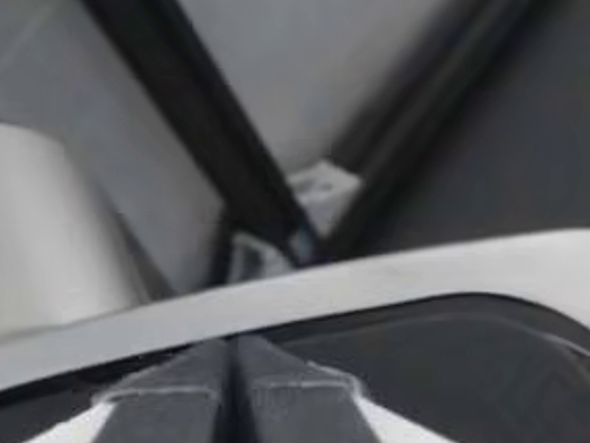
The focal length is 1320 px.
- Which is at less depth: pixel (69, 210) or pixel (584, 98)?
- Comparing how far pixel (69, 210) and pixel (584, 98) are from the camera, the nearer is pixel (69, 210).
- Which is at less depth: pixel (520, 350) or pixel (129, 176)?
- Comparing how far pixel (520, 350) and pixel (129, 176) are from the camera, the nearer is pixel (520, 350).
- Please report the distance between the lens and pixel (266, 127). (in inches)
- In this image, the depth of pixel (266, 127) is roughly 18.6 inches.
